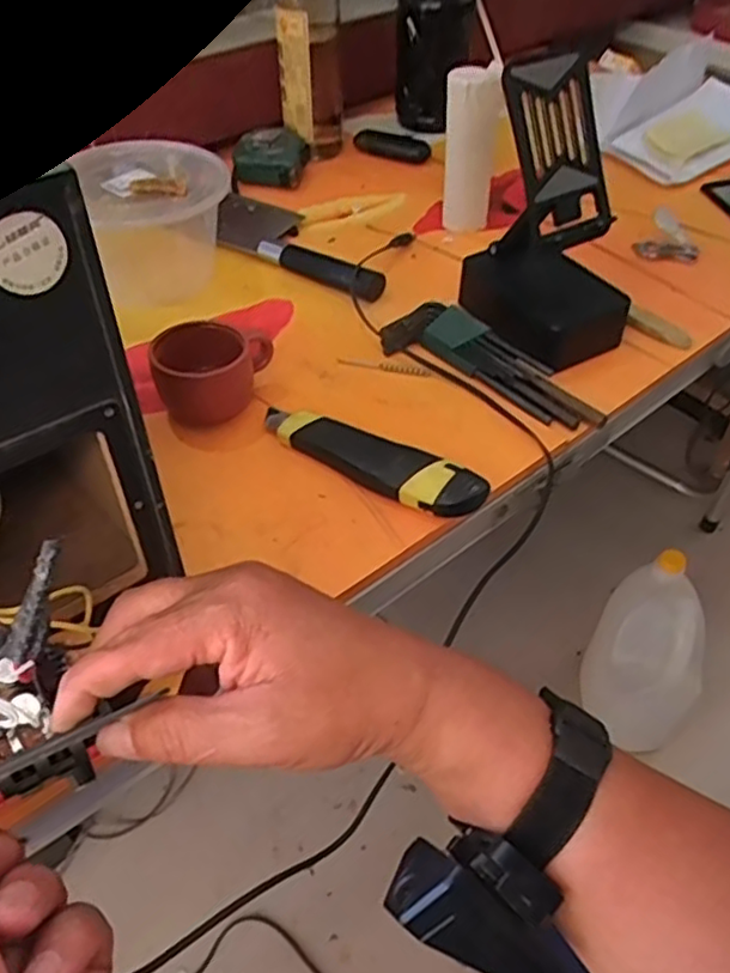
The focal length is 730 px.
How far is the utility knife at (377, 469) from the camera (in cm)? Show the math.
Opposite edges: (265, 419), (483, 504)
Physical size across the line of sight ≈ 15.1 cm
Apparent size = √((483 - 265)² + (504 - 419)²) = 234 px
Depth = focal length × physical size / apparent size = 730 × 15.1 / 234 = 47.1 cm
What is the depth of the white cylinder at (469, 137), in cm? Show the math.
Opposite edges: (476, 66), (469, 232)
Physical size across the line of sight ≈ 14.4 cm
Apparent size = √((476 - 469)² + (232 - 66)²) = 166 px
Depth = focal length × physical size / apparent size = 730 × 14.4 / 166 = 63.3 cm
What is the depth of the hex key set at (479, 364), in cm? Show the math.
Opposite edges: (385, 326), (605, 421)
Physical size across the line of sight ≈ 17.5 cm
Apparent size = √((605 - 385)² + (421 - 326)²) = 240 px
Depth = focal length × physical size / apparent size = 730 × 17.5 / 240 = 53.2 cm
